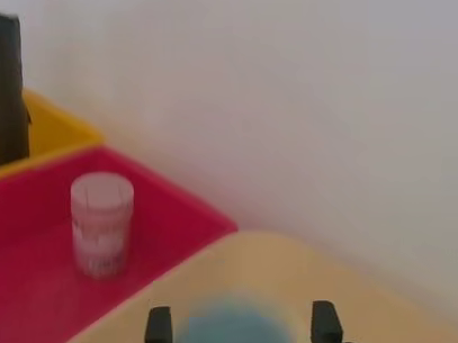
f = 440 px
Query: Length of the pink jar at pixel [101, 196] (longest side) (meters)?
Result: approximately 0.088 m
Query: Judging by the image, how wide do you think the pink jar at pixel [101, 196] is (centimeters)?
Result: approximately 4.3 cm
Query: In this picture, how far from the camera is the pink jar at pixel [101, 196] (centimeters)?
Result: approximately 34.0 cm
